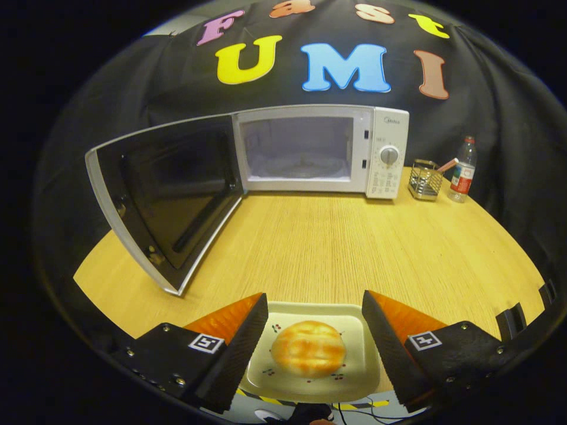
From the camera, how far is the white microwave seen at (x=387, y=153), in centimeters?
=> 34
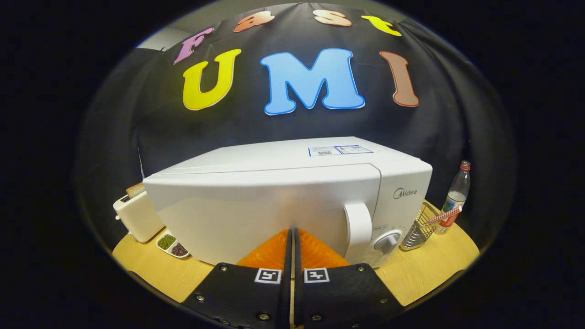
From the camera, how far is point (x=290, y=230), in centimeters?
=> 13
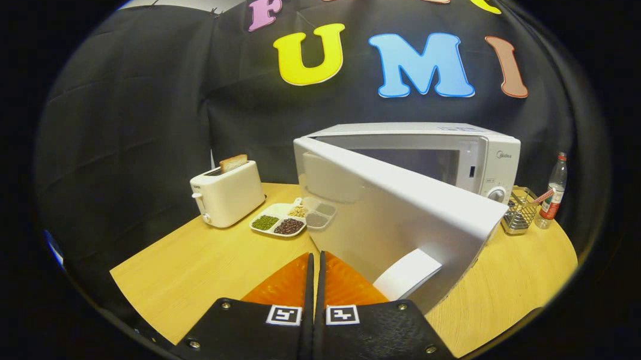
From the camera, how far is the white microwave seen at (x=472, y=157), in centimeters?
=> 24
